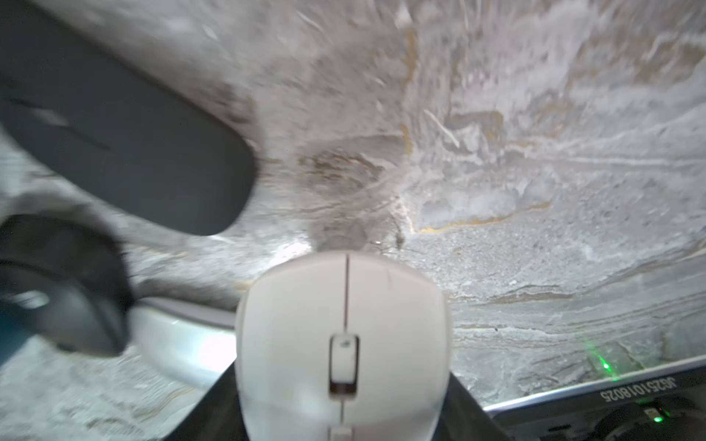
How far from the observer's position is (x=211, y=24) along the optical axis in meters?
0.099

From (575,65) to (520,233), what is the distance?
0.073 metres

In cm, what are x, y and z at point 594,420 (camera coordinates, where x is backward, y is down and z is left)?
(-18.6, 14.3, -19.3)

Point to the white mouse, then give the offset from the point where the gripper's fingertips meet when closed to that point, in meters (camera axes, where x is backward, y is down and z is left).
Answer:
(343, 313), offset (0.032, -0.028, 0.000)

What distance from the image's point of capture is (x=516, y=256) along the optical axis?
0.137 m

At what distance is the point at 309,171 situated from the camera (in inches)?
4.81

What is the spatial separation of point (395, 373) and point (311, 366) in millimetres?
22

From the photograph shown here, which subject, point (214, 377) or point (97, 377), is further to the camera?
point (97, 377)

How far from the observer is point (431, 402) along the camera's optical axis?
6.5 cm

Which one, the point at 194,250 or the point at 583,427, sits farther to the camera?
the point at 583,427

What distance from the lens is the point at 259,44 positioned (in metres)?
0.102

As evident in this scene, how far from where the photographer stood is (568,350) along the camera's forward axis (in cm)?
16.5

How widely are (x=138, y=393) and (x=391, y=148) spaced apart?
26.2cm

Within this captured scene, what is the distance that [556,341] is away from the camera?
0.532 feet

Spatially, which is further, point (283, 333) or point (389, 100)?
point (389, 100)

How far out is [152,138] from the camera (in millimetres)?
99

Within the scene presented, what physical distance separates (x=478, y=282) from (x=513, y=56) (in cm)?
10.7

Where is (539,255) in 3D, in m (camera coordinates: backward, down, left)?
(-0.137, 0.020, -0.111)
